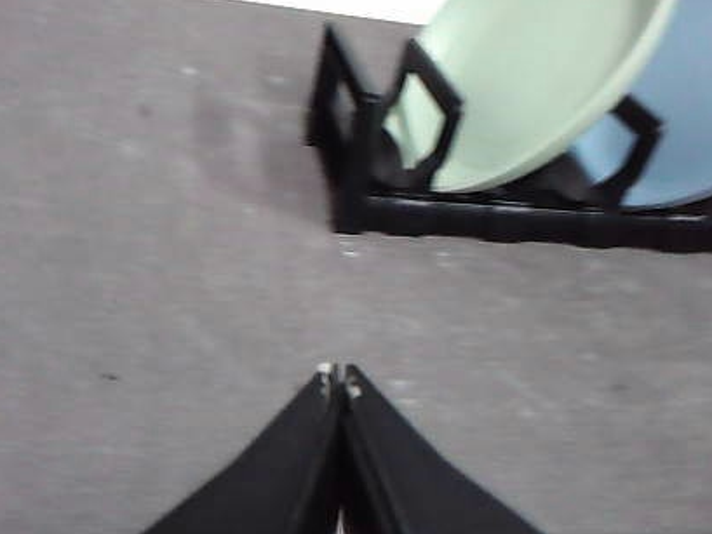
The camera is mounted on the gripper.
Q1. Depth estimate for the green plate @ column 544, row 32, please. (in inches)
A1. approx. 18.7in

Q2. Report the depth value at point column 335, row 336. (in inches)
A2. approx. 13.8in

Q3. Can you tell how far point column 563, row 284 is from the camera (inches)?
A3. approx. 16.8in

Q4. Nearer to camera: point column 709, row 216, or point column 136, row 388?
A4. point column 136, row 388

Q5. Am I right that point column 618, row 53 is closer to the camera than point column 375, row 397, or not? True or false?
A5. false

